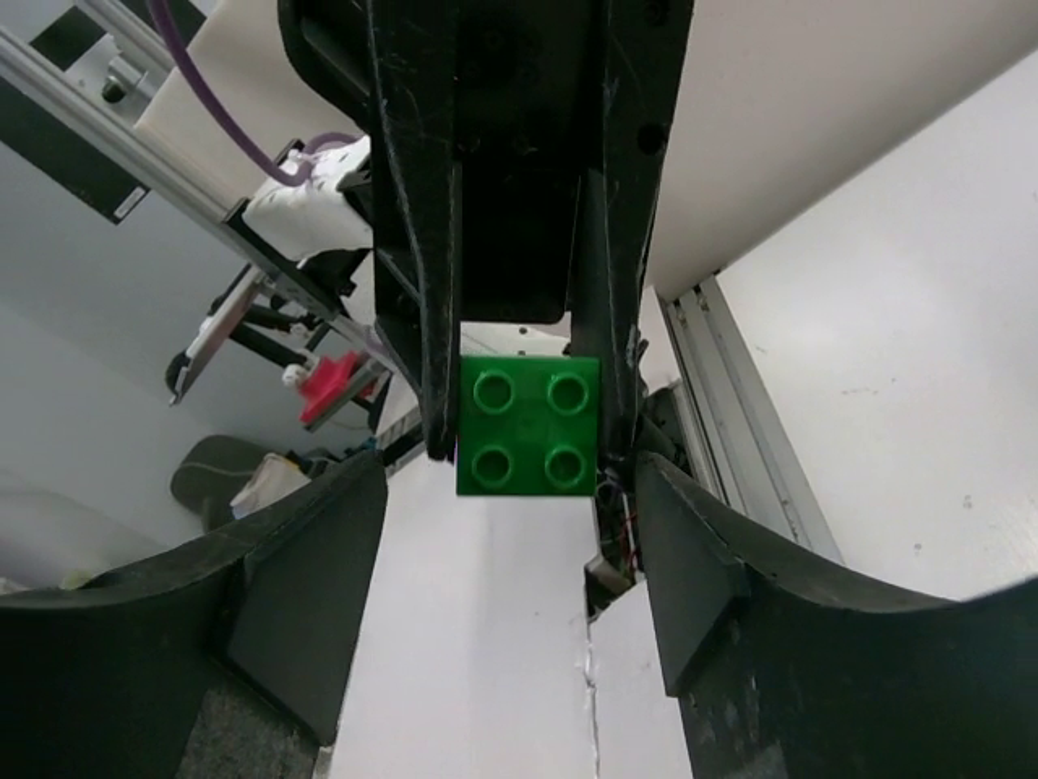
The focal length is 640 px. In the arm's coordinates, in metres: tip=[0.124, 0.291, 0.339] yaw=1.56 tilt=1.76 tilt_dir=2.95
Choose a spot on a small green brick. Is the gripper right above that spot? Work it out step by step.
Small green brick: pixel (527, 409)
Going straight down, the gripper lands at: (508, 466)
Error right in the image ≈ 0.014 m
Error up in the image ≈ 0.001 m
Image right, in the arm's axes = (cos(yaw), sin(yaw)) = (cos(1.56), sin(1.56)) = (0.011, 1.000)
Image up, in the arm's axes = (-sin(yaw), cos(yaw)) = (-1.000, 0.011)
Move = error right × image right + error up × image up = 0.014 × (0.011, 1.000) + 0.001 × (-1.000, 0.011) = (-0.001, 0.014) m
Goal = tip + move = (0.124, 0.291) + (-0.001, 0.014) = (0.123, 0.305) m
Length of the move = √((-0.001)² + 0.014²) = 0.014 m
Lined up (within 0.02 m)? 0.014 < 0.02, so yes
